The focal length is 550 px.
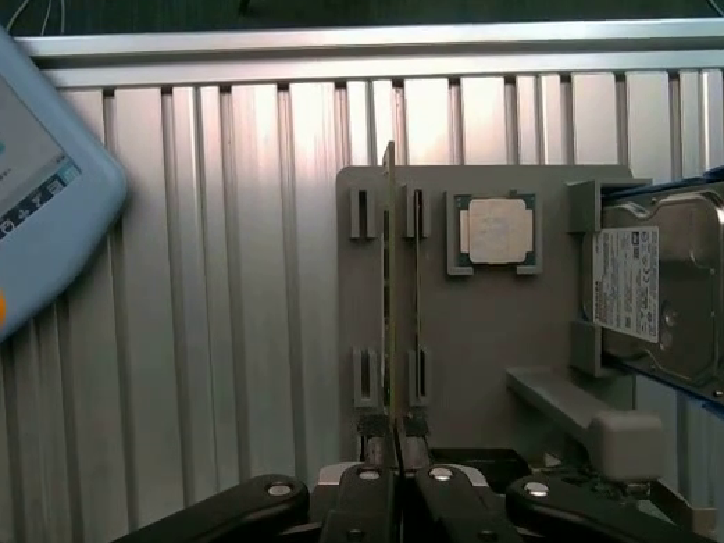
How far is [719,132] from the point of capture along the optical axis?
0.391 metres

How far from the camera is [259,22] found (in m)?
1.189

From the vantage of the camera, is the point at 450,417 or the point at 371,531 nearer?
the point at 371,531

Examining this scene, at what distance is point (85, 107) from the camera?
369mm

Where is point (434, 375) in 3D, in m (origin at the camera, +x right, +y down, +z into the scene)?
(0.050, 0.072, 0.379)

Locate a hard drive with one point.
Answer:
(660, 282)

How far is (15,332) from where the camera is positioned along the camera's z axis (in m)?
0.374

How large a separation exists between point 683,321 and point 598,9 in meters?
1.197

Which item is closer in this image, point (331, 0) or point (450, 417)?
point (450, 417)

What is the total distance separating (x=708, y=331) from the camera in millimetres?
249

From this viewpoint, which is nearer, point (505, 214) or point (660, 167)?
point (505, 214)

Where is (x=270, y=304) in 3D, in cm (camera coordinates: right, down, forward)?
(-6.4, 2.3, 38.1)

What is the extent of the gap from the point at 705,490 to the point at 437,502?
1.336 feet

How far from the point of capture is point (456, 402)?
1.247 ft

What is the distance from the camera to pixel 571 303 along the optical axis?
1.251 feet

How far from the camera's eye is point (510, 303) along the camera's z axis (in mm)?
379

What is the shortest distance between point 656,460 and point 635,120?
0.246 meters

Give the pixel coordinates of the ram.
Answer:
(392,282)

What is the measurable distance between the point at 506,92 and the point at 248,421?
0.971 ft
